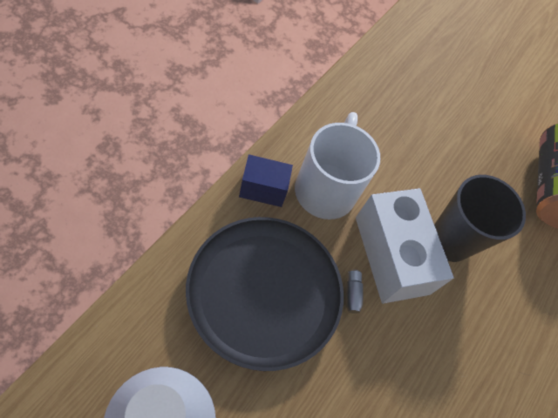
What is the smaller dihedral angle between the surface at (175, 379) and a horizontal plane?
62 deg.

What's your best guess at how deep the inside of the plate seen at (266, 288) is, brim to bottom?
15 millimeters.

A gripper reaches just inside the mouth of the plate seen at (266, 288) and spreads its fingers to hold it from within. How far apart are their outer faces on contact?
144 millimeters.

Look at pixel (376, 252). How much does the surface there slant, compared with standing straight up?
0 deg.

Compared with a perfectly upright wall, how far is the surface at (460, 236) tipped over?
7 deg.

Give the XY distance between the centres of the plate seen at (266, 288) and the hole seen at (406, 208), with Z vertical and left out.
156 millimeters.

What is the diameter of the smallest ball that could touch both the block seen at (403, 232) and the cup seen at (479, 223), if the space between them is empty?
14 millimeters.

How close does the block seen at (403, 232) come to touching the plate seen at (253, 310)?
42 millimeters.

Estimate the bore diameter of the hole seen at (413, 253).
27 millimeters.

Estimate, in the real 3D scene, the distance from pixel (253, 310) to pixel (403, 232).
162 millimeters.

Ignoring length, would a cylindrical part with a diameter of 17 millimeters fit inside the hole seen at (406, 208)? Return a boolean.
True

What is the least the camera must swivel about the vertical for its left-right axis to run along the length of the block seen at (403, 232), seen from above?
77 deg.

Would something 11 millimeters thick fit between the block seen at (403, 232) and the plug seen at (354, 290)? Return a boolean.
True

